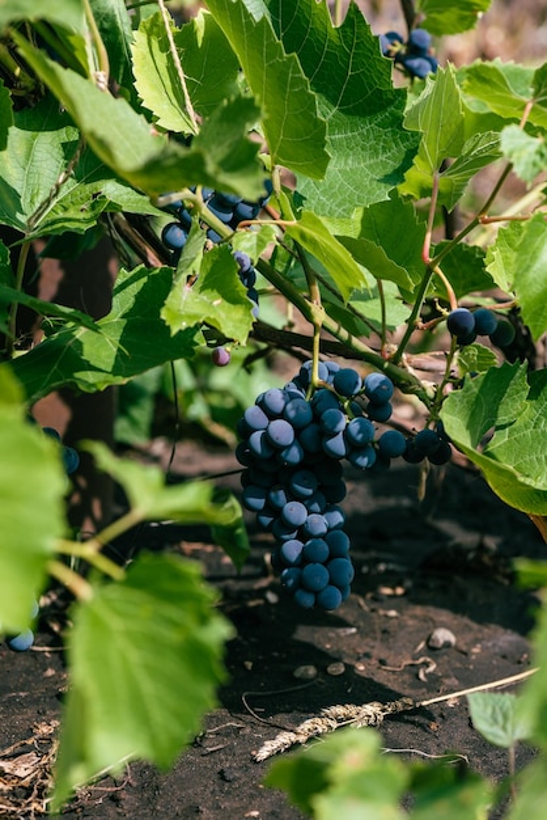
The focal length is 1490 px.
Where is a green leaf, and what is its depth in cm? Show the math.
Pixel: (140, 670)
Edge pixels: (56, 808), (187, 562)
Size in the image = √((187 − 56)² + (808 − 562)²) = 279 px
Real size ≈ 11.2 cm
Distance = focal length × real size ÷ size in the image = 1490 × 11.2 ÷ 279 = 59.8 cm
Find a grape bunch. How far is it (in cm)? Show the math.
Pixel: (314, 472)
Edge pixels: (296, 600), (330, 362)
Size in the image = √((330 − 296)² + (600 − 362)²) = 240 px
Real size ≈ 14.4 cm
Distance = focal length × real size ÷ size in the image = 1490 × 14.4 ÷ 240 = 89.4 cm
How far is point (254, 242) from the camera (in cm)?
83.8
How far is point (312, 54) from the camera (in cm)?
91.4
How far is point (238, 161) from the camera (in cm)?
71.7
